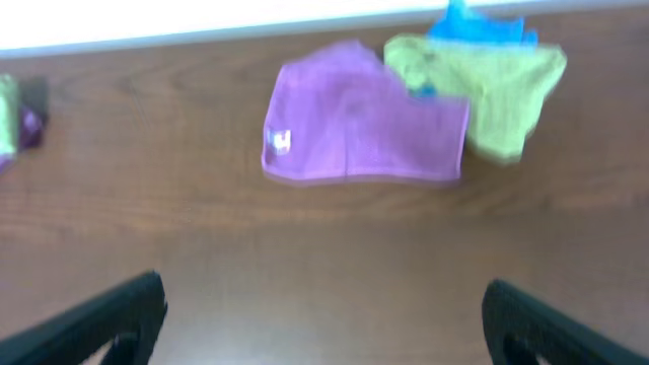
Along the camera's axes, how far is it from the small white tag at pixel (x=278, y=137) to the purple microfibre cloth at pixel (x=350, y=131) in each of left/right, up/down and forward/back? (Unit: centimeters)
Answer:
right 10.3 / up 0.7 / back 0.9
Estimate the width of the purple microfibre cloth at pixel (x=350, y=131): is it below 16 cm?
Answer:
no
